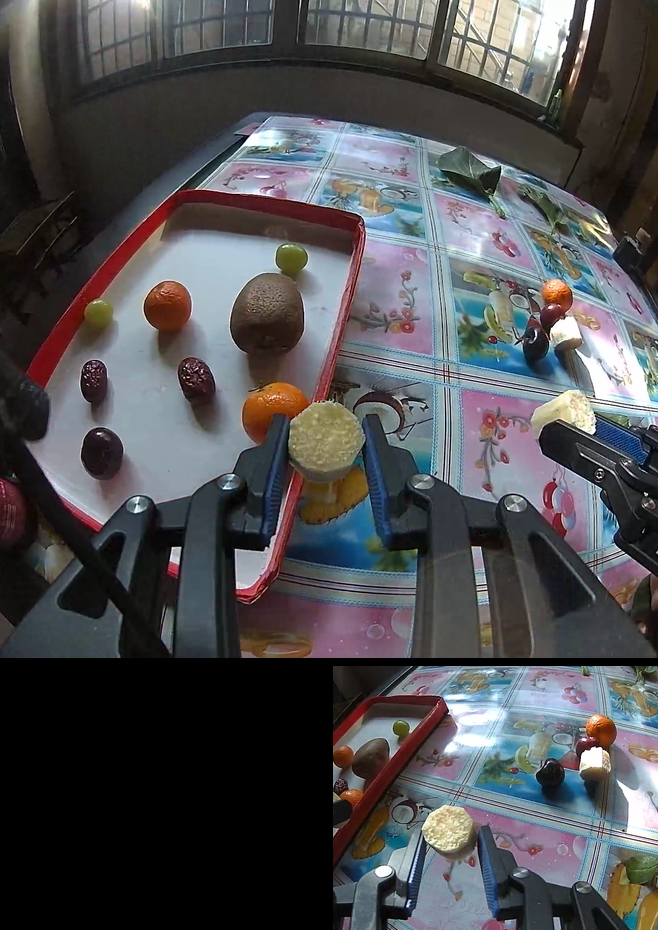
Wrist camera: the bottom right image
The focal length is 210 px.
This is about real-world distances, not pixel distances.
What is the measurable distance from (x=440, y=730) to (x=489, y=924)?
9.77 inches

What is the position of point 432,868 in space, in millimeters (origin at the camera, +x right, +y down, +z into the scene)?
(-53, 63, 176)

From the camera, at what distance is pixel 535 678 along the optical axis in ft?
1.04

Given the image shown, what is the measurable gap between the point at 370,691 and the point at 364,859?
2078mm

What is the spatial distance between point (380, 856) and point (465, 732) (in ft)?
0.60

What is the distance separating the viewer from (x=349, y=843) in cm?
19.9

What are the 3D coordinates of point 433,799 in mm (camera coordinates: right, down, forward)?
(-65, 2, 218)

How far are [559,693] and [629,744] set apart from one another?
0.13 metres

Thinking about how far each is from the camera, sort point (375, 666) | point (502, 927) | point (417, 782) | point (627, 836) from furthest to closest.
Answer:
point (375, 666), point (417, 782), point (627, 836), point (502, 927)

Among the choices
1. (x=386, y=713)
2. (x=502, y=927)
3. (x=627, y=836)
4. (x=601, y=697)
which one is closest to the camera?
(x=502, y=927)

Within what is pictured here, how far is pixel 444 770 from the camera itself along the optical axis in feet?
0.78

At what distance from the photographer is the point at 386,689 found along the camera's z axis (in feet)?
1.33

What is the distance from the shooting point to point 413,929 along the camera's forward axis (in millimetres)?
145

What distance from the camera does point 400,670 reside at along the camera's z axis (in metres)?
0.47

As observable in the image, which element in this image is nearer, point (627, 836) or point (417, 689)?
point (627, 836)

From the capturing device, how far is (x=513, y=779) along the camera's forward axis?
216 mm

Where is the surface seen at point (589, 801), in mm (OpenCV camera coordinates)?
(90, 4, 189)

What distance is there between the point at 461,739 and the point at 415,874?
21.0 cm

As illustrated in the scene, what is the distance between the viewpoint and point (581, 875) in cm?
15.5

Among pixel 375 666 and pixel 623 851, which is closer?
pixel 623 851

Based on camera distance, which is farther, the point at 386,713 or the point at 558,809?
the point at 386,713

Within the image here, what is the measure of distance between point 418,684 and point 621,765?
1.356 ft

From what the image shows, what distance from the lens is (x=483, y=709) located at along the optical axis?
290mm
